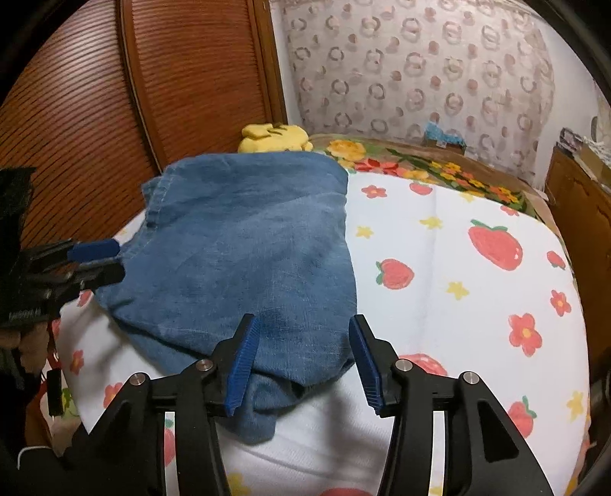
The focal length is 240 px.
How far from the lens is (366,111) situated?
1.696 m

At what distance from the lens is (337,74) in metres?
1.547

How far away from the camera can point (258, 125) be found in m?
1.060

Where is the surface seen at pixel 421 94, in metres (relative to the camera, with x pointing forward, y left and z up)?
(1.349, -0.942, 1.331)

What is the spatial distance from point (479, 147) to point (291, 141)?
1522 mm

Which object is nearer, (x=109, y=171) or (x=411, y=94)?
(x=109, y=171)

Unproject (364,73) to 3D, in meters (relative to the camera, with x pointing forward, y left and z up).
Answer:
(1.443, -0.517, 1.559)

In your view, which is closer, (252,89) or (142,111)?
(142,111)

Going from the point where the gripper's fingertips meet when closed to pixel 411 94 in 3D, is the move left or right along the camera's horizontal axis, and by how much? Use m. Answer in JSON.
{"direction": "right", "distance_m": 0.872}

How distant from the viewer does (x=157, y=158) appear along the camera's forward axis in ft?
2.286

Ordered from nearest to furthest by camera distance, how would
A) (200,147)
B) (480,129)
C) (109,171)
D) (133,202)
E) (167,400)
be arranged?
(167,400)
(109,171)
(133,202)
(200,147)
(480,129)

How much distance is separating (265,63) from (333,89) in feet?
3.156

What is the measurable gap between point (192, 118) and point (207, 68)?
252 millimetres

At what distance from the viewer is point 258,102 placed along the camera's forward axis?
1.050 m

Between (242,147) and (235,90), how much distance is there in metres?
0.307

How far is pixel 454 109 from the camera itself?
50.62 inches

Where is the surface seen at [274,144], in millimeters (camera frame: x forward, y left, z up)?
(1079, 128, 595)

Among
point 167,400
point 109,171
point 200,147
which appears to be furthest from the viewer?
point 200,147

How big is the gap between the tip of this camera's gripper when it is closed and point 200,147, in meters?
1.005

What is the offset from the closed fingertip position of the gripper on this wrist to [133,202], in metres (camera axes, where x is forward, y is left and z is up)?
(0.550, 0.592, 0.259)

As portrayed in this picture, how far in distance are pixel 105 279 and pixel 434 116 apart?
2.126m

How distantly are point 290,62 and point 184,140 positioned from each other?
163.5 centimetres

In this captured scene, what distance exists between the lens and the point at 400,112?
5.095ft

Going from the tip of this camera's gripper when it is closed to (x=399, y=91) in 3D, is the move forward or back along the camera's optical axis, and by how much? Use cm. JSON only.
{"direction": "forward", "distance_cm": 129.8}

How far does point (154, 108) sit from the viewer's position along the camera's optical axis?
1.994 feet

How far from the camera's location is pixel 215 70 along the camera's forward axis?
29.47 inches

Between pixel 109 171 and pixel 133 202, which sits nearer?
pixel 109 171
